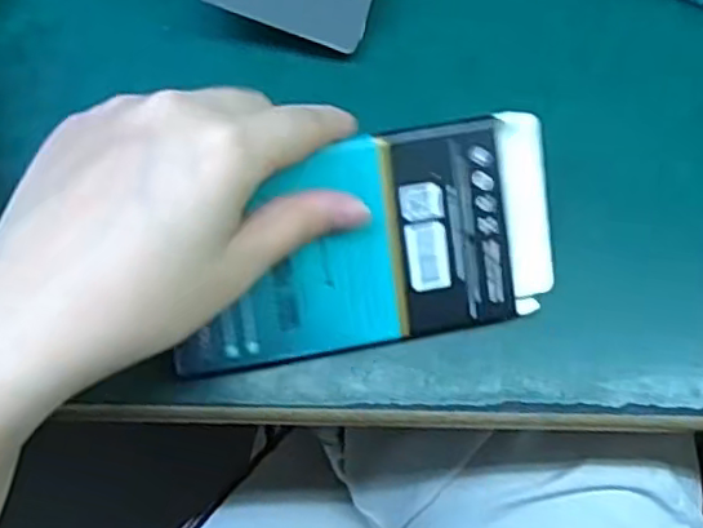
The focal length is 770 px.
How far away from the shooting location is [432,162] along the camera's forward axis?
0.966 ft

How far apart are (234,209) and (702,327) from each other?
0.682ft

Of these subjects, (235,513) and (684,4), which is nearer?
(684,4)

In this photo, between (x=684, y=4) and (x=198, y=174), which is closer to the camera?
(x=198, y=174)

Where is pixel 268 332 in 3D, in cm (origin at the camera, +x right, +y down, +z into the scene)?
(-3.2, 2.5, 30.0)

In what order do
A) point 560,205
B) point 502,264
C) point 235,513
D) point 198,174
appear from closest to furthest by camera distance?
point 198,174 < point 502,264 < point 560,205 < point 235,513

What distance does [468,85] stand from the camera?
0.357 meters

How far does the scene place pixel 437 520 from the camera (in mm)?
424

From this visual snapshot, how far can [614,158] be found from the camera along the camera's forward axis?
352 mm

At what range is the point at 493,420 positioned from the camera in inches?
12.44

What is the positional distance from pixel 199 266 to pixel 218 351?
0.069 m

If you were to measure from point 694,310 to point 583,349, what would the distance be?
0.053 meters

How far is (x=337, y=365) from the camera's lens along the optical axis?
311 millimetres

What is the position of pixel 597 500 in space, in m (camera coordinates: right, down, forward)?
(0.120, 0.113, 0.399)

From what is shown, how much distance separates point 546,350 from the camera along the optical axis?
1.054 ft

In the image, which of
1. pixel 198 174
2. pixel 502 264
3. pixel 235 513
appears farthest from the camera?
pixel 235 513

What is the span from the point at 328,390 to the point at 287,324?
32 millimetres

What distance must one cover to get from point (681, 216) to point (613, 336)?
6.7 cm

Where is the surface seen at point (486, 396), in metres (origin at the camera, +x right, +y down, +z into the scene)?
(0.053, 0.051, 0.316)

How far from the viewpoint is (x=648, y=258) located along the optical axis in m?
0.340

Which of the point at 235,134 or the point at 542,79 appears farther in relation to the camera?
the point at 542,79

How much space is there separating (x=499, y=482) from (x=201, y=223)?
0.794 feet

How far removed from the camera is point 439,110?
351 mm
